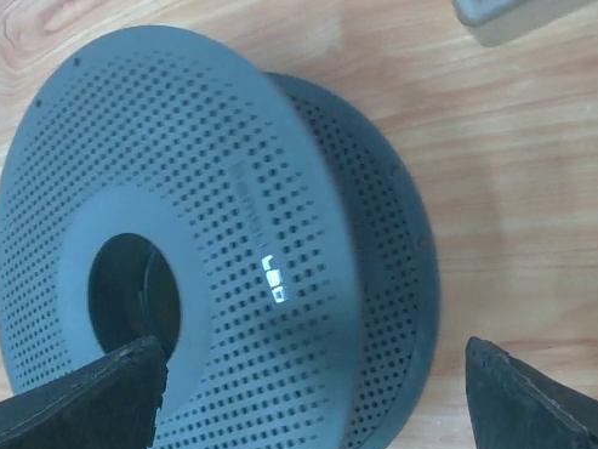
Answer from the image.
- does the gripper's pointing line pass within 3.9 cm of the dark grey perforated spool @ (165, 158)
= no
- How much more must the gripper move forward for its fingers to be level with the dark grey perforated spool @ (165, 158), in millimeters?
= 65
